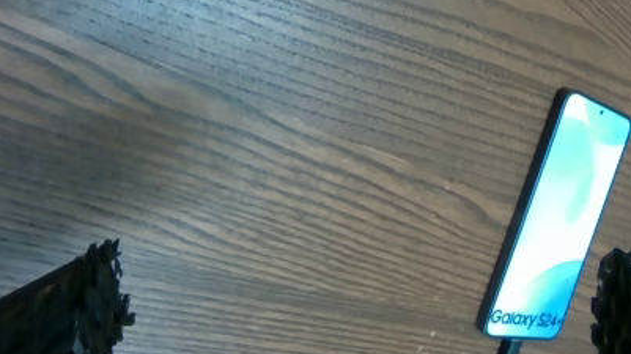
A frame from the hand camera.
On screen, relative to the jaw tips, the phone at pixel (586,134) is higher.
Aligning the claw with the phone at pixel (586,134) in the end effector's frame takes 0.137 m right and 0.084 m down.
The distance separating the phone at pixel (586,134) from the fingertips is 0.260 m.
